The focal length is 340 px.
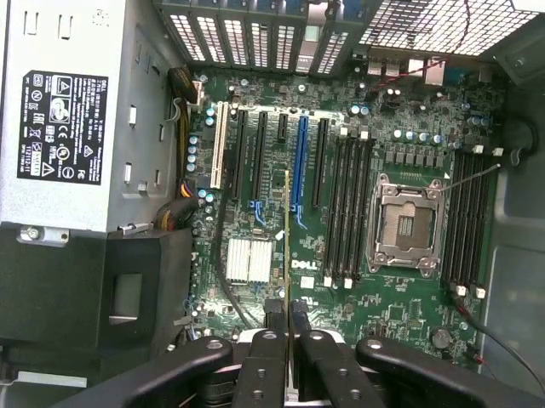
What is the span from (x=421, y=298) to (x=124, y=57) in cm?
34.6

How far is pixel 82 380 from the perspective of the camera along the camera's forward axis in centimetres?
22.0

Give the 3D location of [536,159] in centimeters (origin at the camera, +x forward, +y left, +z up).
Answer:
(30.8, -24.7, 4.5)

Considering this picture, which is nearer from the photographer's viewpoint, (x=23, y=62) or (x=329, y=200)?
(x=23, y=62)

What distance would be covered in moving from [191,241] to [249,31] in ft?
0.62

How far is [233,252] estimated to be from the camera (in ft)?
1.12

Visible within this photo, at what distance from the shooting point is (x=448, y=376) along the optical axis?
0.08 metres

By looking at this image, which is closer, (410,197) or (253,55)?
(253,55)

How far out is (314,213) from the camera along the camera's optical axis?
34.9cm

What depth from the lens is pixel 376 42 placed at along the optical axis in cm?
29.8

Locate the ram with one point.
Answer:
(288, 229)

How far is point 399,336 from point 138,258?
0.28 meters

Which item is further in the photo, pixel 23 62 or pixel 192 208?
pixel 192 208

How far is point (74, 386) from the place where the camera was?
22.0 centimetres

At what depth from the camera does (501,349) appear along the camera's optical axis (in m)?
0.33

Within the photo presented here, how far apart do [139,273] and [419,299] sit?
283mm

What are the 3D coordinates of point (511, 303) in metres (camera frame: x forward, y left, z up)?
(0.318, -0.230, -0.092)

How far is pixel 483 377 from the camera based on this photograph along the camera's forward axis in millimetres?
82
